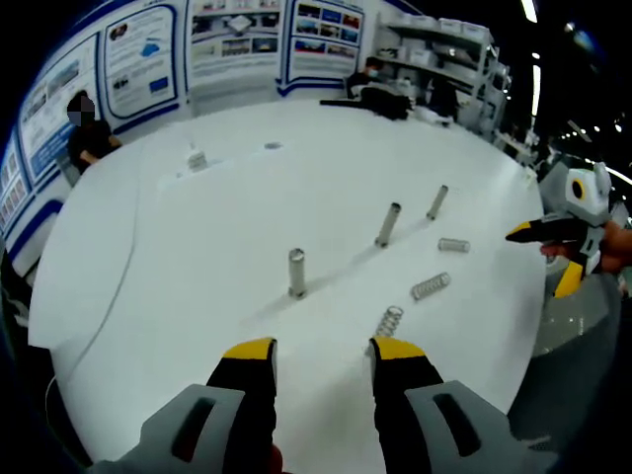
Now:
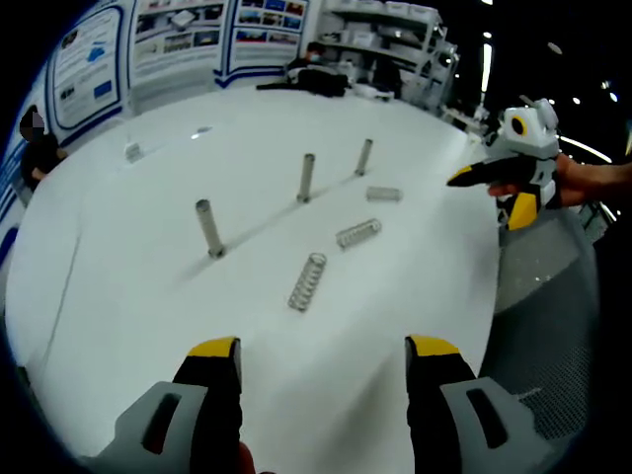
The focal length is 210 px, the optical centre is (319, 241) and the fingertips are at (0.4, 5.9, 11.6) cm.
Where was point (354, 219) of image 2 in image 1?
[427, 272]
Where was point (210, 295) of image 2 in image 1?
[290, 336]
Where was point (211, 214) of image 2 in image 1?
[304, 264]
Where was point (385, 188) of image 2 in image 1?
[456, 240]
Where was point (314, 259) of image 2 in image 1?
[392, 312]
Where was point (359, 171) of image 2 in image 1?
[431, 215]
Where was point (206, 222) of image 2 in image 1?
[296, 269]
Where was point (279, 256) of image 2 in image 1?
[359, 304]
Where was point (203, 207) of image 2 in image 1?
[298, 257]
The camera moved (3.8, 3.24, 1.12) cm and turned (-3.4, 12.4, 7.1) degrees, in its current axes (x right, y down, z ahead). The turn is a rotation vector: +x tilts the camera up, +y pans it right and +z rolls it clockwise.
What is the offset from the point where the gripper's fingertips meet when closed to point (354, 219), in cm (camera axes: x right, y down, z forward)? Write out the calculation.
In image 1: (427, 272)
Lens distortion: small
Without the rotation = (427, 272) rotated by (3.4, -12.4, -7.1) degrees = (376, 248)
Shift in y = 248 - 219 = 29 px
Pixels from centre = 248 - 241 = 7 px
Depth = (focal length * move down - pixels from centre * move ahead) / shift = (210 * 3.24 - 7 * 1.12) / 29 = (680.4 - 7.84) / 29 = 672.56 / 29 = 23.2 cm
Right of the camera = (x - centre x) * depth / focal length = (354 - 319) * 23.2 / 210 = 3.9 cm
Down from the camera = (y - centre y) * depth / focal length = (219 - 241) * 23.2 / 210 = -2.4 cm
Offset = (right, down, depth) - fingertips = (3.9, -2.4, 23.2) - (0.4, 5.9, 11.6) = (3.5, -8.3, 11.6) cm
Would the fingertips close on that exact spot? no
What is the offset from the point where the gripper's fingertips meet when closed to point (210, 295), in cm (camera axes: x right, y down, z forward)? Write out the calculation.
In image 1: (290, 336)
Lens distortion: too large to triangulate
Depth ≈ 15.0 cm
Right of the camera ≈ -8.9 cm
Down from the camera ≈ 4.4 cm
Offset = (right, down, depth) - fingertips = (-8.9, 4.4, 15.0) - (0.4, 5.9, 11.6) = (-9.3, -1.5, 3.4) cm
Would the fingertips close on that exact spot? no
